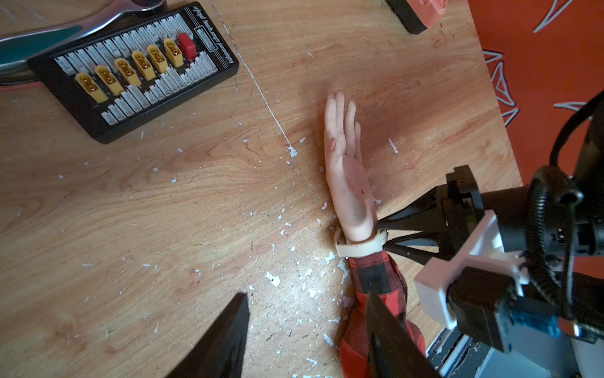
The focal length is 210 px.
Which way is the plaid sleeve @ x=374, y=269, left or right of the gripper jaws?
Right
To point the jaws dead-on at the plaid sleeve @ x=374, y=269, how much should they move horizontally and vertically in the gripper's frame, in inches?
Right 3.2 in, then down 4.5 in
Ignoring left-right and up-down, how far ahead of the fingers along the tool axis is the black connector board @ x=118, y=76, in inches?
5.4 in
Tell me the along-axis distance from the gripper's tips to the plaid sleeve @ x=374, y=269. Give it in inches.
4.7 in
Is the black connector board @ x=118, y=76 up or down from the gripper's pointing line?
Up
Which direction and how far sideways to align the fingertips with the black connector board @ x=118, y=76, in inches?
Left 6.3 in
